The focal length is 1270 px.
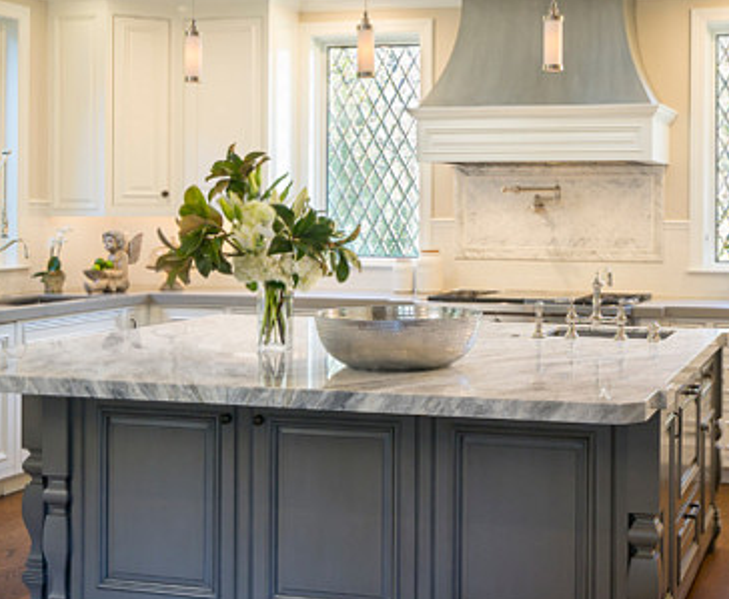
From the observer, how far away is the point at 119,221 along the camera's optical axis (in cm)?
732

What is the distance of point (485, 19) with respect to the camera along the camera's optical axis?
6.58 meters

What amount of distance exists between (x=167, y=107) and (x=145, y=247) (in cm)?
89

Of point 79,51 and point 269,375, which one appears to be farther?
point 79,51

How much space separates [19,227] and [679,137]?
354cm

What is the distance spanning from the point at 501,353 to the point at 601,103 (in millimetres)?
2776

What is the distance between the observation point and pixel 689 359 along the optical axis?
12.3 ft

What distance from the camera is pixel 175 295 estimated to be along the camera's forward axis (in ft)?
22.2

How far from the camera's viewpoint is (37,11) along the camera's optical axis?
22.2ft

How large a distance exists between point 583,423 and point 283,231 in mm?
974

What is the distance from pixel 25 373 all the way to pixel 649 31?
446cm

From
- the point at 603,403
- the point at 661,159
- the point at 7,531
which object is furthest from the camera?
the point at 661,159

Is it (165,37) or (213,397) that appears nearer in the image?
(213,397)

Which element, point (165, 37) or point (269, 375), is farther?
point (165, 37)

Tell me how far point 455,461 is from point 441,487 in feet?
0.26

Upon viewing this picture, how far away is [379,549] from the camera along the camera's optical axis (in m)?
3.50

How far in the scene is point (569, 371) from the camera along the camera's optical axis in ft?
11.3

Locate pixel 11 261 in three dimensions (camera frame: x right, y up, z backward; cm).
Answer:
(-185, 20, -668)

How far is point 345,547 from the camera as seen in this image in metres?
3.53

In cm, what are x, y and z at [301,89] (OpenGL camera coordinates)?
(-36, 121, -724)

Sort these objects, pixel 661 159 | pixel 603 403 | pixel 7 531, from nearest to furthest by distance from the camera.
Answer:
pixel 603 403 → pixel 7 531 → pixel 661 159

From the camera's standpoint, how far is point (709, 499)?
4825mm

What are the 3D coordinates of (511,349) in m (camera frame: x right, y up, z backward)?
(0.46, -0.16, -3.96)
